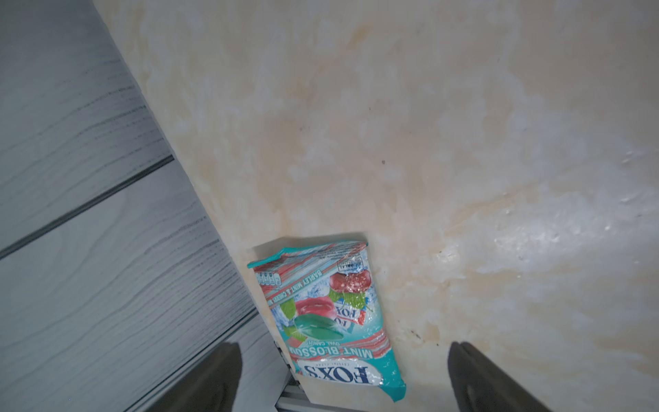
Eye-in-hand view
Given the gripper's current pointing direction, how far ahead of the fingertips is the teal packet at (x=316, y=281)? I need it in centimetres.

9.4

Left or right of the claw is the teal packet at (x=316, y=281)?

left

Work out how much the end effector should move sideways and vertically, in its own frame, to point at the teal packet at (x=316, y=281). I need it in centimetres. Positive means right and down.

-1.8, 4.9

